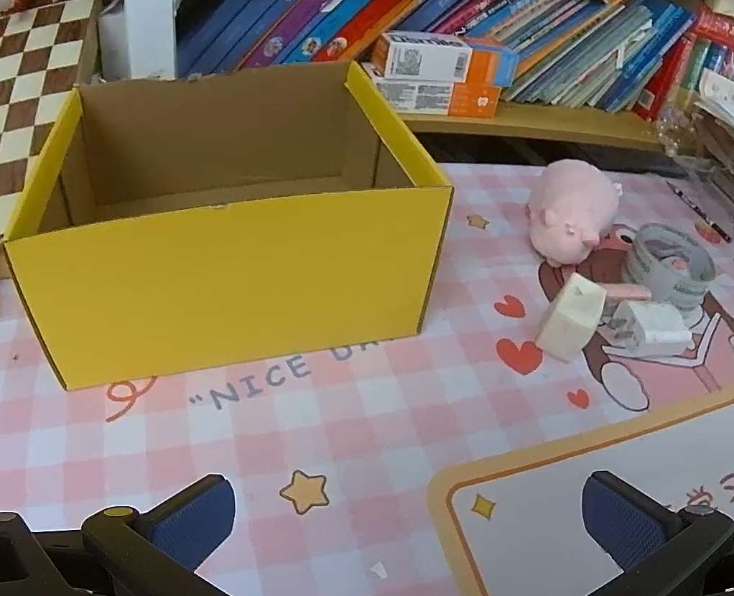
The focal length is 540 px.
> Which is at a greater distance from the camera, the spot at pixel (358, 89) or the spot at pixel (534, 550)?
The spot at pixel (358, 89).
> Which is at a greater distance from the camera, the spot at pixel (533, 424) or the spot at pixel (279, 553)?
The spot at pixel (533, 424).
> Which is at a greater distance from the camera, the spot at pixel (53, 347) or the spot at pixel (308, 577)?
The spot at pixel (53, 347).
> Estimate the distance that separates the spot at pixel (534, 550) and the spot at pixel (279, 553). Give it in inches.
5.4 inches.
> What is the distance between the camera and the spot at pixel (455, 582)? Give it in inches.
9.5 inches.
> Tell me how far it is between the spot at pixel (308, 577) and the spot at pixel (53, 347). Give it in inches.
7.6 inches.
